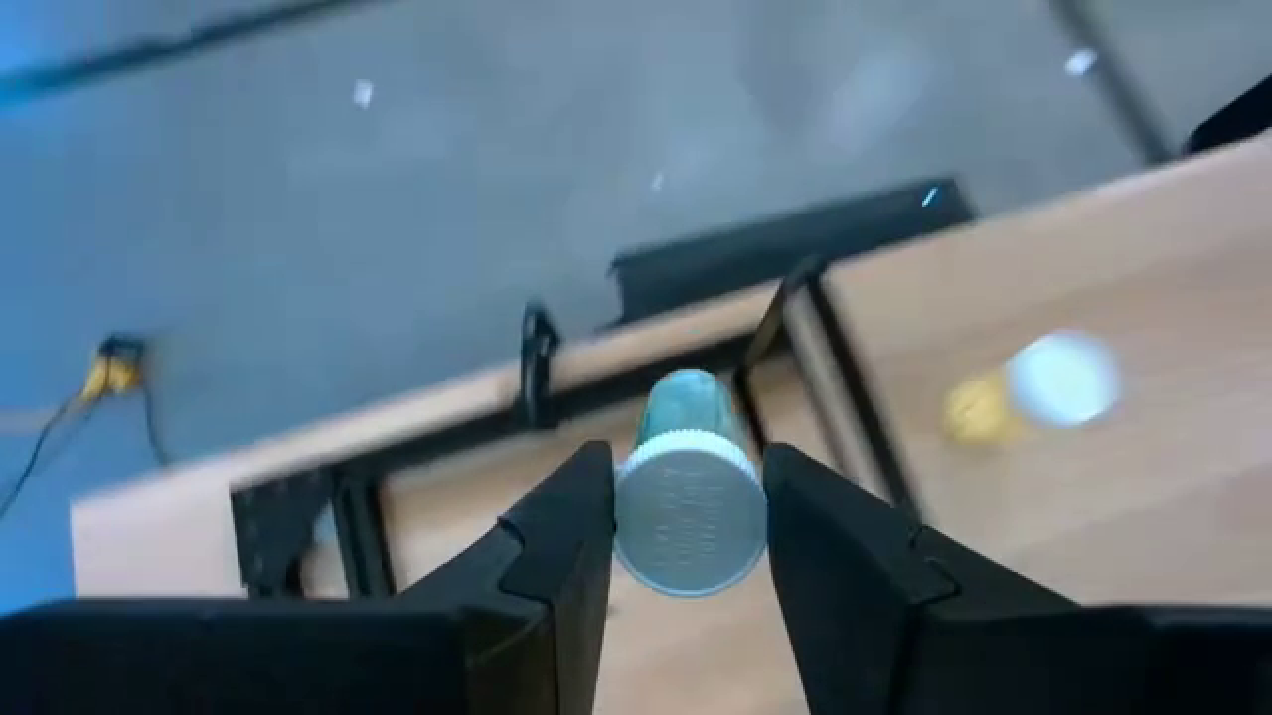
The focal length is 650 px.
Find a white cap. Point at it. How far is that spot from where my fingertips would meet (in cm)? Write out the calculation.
Where the fingertips would meet: at (699, 475), depth ≈ 11.0 cm
White cap: at (690, 505), depth ≈ 9.9 cm
Forward = object depth − fingertip depth = 9.9 − 11.0 = -1.1 cm
Right of the fingertips ≈ -0.2 cm
Down from the fingertips ≈ 0.3 cm
Total distance = √(forward² + right² + down²) = √((-1.1)² + (-0.2)² + 0.3²) = 1.2 cm
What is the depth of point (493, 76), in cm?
146.0
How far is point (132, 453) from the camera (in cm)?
127.6
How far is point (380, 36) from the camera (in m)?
1.502
